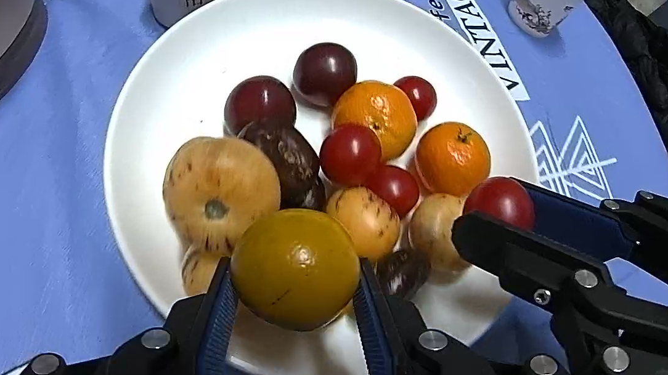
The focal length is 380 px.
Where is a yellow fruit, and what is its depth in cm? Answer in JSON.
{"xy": [295, 263], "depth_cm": 9.6}
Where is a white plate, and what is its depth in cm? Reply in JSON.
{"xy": [254, 32], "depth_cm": 24.8}
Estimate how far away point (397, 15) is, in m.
0.253
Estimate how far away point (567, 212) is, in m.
0.110
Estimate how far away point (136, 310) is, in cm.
18.2
